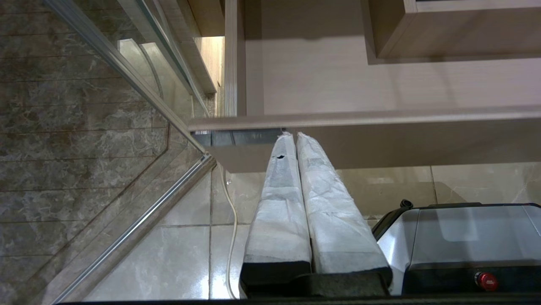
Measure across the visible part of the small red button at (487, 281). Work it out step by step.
Real size ≈ 3.5 cm
Edges: (475, 281), (497, 281)
Size in the image = 497 - 475 = 22 px
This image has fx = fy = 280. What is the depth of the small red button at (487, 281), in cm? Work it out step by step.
Depth = focal length * real size / size in the image = 280 * 3.5 / 22 = 44.5 cm
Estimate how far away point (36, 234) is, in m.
0.710
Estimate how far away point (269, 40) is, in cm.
53.6
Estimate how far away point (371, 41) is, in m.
0.521
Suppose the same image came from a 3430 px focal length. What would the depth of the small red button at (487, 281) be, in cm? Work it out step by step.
Depth = focal length * real size / size in the image = 3430 * 3.5 / 22 = 545.7 cm
